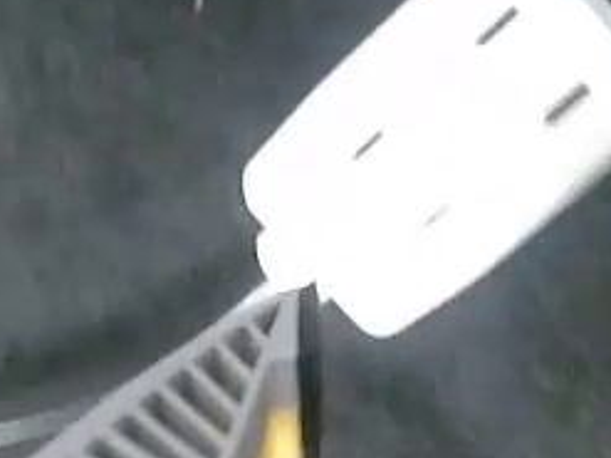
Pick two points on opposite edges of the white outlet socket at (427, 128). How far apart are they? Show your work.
True span ≈ 3.2 cm
Opposite edges: (357, 47), (523, 238)
Span in the image = √((523 − 357)² + (238 − 47)²) = 253 px
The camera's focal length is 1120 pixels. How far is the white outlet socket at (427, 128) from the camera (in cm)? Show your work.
Depth = focal length × true span / span in the image = 1120 × 3.2 / 253 = 14.2 cm
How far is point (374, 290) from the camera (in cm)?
14.9
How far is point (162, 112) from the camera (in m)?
0.170
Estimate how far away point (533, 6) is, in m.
0.137
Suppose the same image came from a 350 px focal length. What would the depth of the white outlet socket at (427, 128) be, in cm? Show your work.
Depth = focal length × true span / span in the image = 350 × 3.2 / 253 = 4.4 cm
